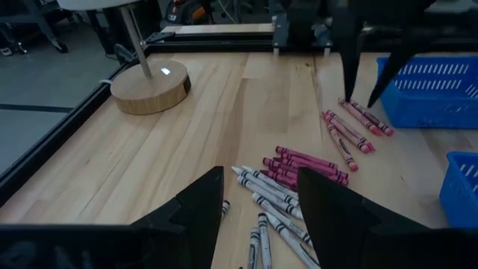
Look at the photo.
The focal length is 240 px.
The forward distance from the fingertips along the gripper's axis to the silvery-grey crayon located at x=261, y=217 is 11.1 centimetres.
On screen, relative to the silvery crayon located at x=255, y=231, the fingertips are higher.
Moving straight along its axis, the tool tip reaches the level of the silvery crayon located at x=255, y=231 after 9.8 centimetres.
